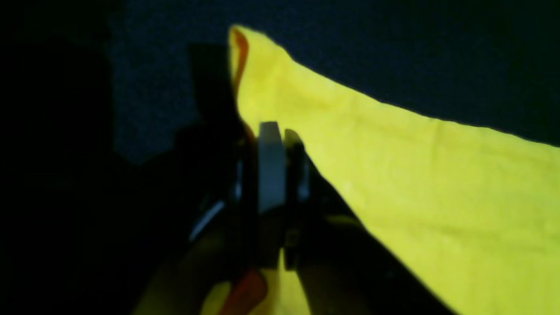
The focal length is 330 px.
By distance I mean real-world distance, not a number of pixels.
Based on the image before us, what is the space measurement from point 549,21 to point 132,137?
10.79 inches

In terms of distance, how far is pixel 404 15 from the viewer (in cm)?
18.7

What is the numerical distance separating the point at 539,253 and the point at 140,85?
21.2 cm

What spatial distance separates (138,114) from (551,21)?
0.27m

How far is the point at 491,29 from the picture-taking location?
0.21 metres

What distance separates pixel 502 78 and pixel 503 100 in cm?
1.5

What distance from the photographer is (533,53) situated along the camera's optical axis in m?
0.22

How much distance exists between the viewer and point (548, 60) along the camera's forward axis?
8.66 inches

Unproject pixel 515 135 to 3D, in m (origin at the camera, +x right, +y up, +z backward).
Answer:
(0.131, 0.012, -0.190)

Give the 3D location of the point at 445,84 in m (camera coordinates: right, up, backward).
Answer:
(0.088, 0.039, -0.183)

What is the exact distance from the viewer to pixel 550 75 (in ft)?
0.71

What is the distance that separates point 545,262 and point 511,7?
0.16 m

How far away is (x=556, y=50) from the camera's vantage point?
22.6 cm

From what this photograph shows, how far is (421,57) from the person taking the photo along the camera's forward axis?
0.18 metres

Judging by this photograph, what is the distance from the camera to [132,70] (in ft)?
0.42

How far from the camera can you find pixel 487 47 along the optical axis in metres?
0.20

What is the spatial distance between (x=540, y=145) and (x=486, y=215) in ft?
0.20

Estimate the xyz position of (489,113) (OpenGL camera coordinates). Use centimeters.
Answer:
(11.5, 2.4, -18.8)

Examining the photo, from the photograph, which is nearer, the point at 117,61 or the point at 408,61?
the point at 117,61

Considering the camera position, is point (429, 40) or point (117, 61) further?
point (429, 40)
